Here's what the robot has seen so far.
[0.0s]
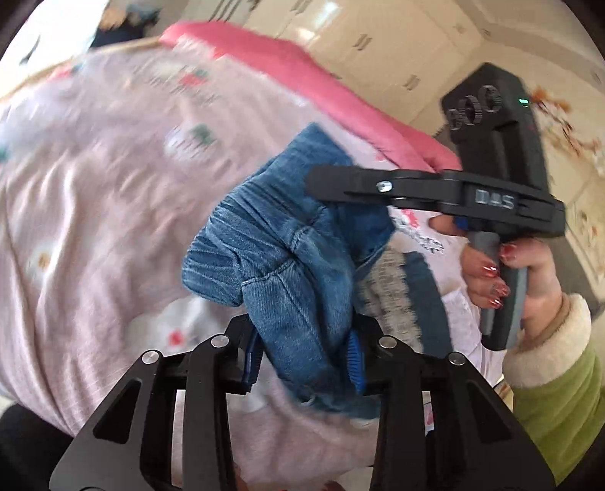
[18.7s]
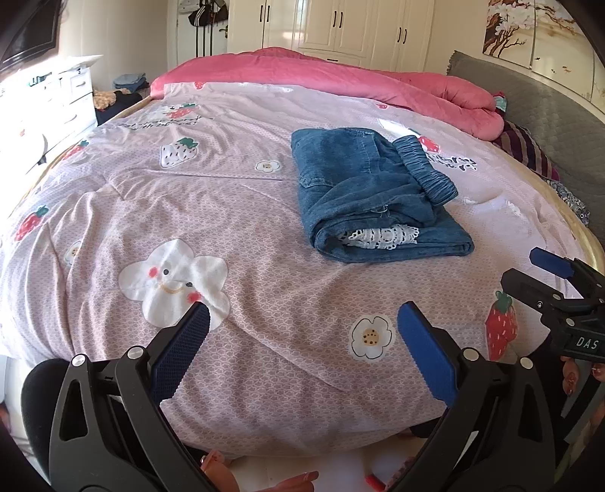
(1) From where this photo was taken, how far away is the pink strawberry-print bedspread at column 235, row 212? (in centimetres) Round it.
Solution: 21 cm
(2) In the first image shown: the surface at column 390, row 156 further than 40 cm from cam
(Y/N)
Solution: Y
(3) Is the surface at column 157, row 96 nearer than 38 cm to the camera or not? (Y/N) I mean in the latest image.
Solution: N
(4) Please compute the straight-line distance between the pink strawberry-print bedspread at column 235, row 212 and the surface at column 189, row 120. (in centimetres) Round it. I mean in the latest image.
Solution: 35 cm
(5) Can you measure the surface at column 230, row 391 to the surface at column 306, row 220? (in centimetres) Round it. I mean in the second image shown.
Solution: 13 cm
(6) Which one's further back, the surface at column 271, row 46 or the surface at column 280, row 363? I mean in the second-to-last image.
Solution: the surface at column 271, row 46
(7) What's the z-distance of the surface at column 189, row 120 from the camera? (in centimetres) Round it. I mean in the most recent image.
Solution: 41 cm
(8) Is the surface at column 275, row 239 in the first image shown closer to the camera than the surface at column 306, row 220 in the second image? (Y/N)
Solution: Y
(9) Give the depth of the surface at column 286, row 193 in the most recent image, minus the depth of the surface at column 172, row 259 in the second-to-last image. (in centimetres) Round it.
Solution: 8 cm
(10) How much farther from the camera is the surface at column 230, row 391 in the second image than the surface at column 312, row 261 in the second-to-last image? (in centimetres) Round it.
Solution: 3 cm
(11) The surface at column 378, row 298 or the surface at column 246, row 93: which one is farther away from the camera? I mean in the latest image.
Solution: the surface at column 246, row 93
